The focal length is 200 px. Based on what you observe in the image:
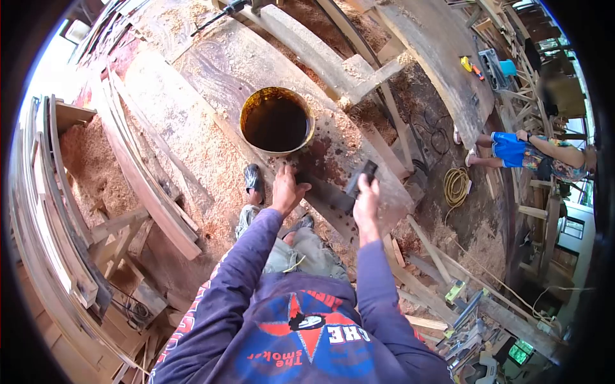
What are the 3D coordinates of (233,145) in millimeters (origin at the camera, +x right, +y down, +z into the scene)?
(-511, -338, 1219)

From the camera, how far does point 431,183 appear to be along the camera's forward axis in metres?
1.561

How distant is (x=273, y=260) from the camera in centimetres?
56.6

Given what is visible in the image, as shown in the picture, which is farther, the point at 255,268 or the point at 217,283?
the point at 255,268

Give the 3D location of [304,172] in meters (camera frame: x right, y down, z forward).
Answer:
(-0.017, -0.075, 0.604)

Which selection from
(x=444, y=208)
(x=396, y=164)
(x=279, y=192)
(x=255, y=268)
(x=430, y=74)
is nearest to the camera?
(x=255, y=268)

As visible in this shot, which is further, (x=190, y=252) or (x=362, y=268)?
(x=190, y=252)

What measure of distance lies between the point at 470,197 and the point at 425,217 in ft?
2.658

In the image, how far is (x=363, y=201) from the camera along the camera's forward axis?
1.518ft

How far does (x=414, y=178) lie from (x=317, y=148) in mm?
772

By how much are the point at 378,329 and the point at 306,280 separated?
23.3 cm

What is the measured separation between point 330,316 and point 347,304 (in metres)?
0.172

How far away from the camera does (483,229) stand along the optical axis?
182.8 centimetres

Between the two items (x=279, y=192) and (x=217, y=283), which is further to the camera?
(x=279, y=192)

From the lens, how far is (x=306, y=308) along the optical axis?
1.237ft

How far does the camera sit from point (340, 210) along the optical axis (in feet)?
2.109

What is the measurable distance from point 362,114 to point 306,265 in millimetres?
1128

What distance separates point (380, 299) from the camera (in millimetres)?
381

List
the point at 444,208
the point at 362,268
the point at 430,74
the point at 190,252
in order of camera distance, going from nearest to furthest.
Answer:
the point at 362,268
the point at 430,74
the point at 190,252
the point at 444,208

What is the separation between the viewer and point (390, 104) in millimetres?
750

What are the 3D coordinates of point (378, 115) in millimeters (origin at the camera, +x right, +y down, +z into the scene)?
(519, -612, 1335)

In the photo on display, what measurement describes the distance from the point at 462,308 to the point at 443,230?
1211mm

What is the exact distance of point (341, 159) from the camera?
61.5cm
